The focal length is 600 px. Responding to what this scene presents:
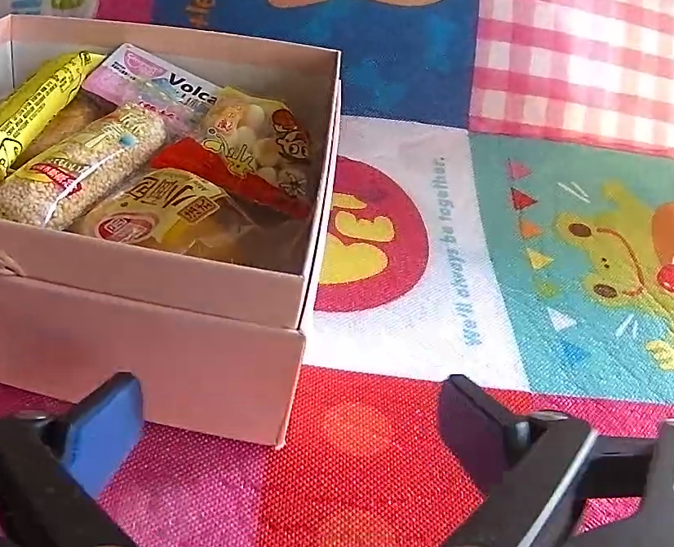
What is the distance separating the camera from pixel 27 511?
65 mm

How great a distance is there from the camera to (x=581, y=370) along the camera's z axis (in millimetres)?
252

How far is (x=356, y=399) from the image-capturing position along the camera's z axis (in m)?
0.219

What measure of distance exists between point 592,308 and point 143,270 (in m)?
0.224

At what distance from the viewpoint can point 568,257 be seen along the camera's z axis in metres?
0.313

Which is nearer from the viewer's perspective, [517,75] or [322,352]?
[322,352]

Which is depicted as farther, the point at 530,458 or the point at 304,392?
the point at 304,392

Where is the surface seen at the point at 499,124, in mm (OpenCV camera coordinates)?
(105, -93, 370)

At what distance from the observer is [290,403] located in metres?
0.177

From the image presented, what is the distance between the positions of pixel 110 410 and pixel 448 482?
13.0 cm

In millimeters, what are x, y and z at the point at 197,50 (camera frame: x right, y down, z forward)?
(-74, -120, 307)

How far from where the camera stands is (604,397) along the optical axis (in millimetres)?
241

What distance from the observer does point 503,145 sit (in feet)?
1.202

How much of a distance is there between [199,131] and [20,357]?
14.2 cm

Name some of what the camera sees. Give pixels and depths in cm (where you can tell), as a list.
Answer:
- colourful play mat [591,72]: 36.4 cm
- yellow bar [20,121]: 22.8 cm
- grain bar [86,170]: 22.0 cm
- red-and-yellow packet [257,154]: 27.8 cm
- open pink cardboard box [37,309]: 16.3 cm
- bun pack [159,211]

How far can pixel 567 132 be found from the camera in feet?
1.219

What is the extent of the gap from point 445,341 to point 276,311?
0.118 meters

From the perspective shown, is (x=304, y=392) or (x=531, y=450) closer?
(x=531, y=450)
